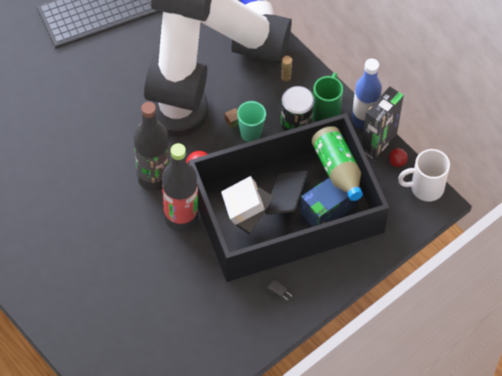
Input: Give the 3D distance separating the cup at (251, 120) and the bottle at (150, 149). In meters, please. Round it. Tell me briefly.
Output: It comes to 0.3 m.
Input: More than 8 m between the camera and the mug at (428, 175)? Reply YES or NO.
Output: NO
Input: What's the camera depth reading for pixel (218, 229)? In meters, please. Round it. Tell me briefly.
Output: I'd estimate 3.7 m.
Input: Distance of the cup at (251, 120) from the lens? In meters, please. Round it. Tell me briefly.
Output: Its depth is about 3.9 m.
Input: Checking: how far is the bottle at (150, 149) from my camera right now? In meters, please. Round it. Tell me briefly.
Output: 3.7 m, roughly.
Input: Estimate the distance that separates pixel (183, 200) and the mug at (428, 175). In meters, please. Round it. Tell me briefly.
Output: Around 0.6 m, point to point.
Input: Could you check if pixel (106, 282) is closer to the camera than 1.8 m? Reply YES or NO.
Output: NO
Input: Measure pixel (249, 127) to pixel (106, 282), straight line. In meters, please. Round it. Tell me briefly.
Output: It's about 0.5 m.
